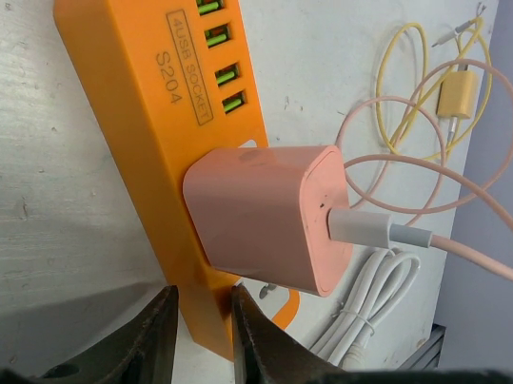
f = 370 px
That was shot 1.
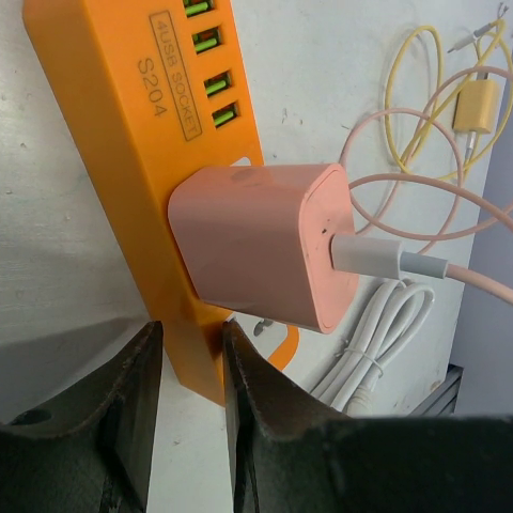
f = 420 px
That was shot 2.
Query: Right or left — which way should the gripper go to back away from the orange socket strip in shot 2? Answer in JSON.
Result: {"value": "right"}
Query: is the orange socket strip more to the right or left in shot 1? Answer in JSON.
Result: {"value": "left"}
